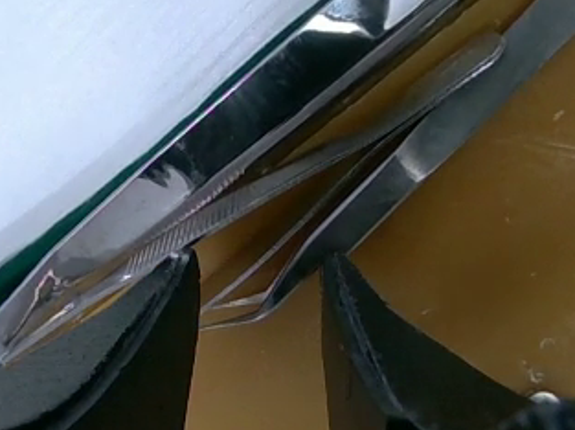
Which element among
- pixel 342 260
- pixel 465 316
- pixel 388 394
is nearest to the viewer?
pixel 388 394

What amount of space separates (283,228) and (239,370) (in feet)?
0.129

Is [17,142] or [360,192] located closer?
[360,192]

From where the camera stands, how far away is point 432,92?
0.142m

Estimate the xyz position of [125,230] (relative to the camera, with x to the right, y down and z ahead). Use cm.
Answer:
(-3.6, 0.3, 16.0)

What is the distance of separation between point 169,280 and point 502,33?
7.7 centimetres

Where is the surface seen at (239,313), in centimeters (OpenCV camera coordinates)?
(-1.1, 2.3, 17.1)

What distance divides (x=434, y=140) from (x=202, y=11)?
5.6cm

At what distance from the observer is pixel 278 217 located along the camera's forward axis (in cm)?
16.0

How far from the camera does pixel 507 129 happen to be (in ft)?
0.470

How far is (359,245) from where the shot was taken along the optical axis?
0.521 feet

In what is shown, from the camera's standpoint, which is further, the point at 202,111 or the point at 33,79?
the point at 33,79

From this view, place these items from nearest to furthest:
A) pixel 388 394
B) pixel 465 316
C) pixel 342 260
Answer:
pixel 388 394
pixel 342 260
pixel 465 316

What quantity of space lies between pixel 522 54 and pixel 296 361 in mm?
86

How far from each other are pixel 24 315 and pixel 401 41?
10.6cm

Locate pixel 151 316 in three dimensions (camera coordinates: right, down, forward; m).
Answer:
(-0.020, 0.015, 0.105)

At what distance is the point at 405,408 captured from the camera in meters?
0.071

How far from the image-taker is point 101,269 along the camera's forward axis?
0.541 feet

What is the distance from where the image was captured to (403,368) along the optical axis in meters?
0.086

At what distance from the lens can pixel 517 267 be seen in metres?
0.153

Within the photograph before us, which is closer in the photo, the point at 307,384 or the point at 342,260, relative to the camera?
the point at 342,260

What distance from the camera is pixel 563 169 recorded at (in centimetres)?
14.4
